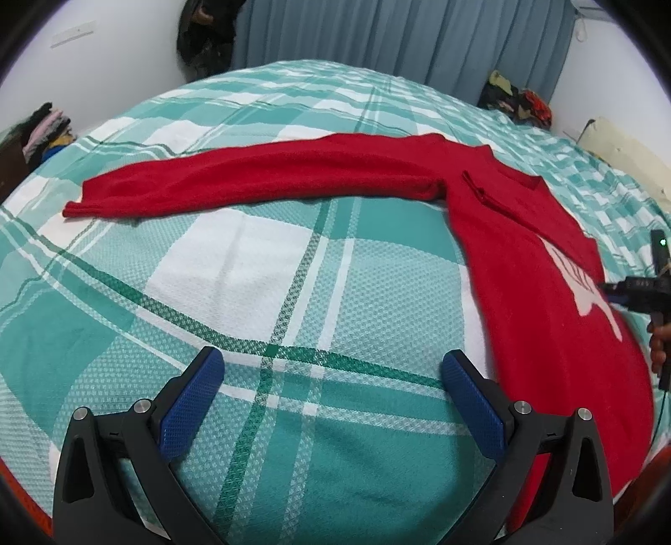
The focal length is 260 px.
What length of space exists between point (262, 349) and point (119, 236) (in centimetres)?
13.1

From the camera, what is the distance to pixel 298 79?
1.662 ft

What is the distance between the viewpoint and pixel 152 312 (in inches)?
3.75

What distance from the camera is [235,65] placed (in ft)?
5.643

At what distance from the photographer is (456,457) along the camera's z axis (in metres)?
0.073

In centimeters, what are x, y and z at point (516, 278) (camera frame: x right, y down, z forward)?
(12.7, 0.0, 14.7)

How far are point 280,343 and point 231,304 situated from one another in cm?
2.9

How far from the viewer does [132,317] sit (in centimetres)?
9.2

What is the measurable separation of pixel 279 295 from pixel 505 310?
0.125 metres

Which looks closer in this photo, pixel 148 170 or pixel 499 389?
pixel 499 389

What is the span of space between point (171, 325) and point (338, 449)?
82 mm

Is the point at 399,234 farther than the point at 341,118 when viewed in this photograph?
No

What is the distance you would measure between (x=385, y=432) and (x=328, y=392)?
0.083 ft

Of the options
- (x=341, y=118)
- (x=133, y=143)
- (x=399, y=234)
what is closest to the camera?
(x=399, y=234)

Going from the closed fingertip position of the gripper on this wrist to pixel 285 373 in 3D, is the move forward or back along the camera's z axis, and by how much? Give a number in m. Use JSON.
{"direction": "back", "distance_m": 0.042}

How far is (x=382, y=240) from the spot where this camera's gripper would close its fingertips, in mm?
66

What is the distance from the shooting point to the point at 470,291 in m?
0.134

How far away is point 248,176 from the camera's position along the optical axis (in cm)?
17.5

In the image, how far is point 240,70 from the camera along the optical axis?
1.895 feet

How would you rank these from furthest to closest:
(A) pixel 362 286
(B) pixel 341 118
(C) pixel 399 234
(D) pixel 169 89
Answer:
(D) pixel 169 89 → (B) pixel 341 118 → (C) pixel 399 234 → (A) pixel 362 286

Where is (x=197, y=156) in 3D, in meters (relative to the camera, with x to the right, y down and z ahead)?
(-0.124, -0.112, 0.197)

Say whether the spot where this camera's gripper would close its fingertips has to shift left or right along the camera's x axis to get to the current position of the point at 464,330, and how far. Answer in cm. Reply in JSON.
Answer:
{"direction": "right", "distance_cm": 6.5}

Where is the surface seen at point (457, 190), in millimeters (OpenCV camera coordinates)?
(115, -80, 210)

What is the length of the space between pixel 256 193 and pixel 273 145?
3.51 inches

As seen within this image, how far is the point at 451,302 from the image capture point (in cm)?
12.5

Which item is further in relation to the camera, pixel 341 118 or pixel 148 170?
pixel 341 118

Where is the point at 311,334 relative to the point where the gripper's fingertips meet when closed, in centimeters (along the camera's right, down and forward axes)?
(-0.8, -1.2, -2.9)
